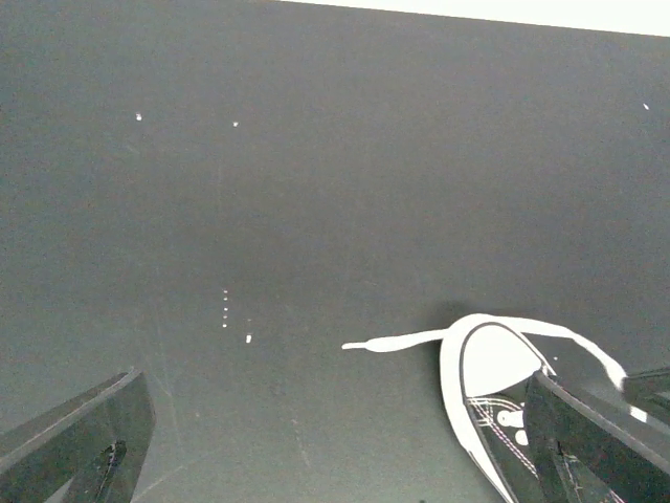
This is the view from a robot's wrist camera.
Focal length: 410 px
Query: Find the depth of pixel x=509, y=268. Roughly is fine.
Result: approximately 38 centimetres
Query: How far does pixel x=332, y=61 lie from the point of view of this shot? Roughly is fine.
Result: approximately 45 centimetres
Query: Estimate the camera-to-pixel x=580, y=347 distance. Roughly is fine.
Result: approximately 36 centimetres
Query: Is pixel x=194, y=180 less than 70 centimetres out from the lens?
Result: yep
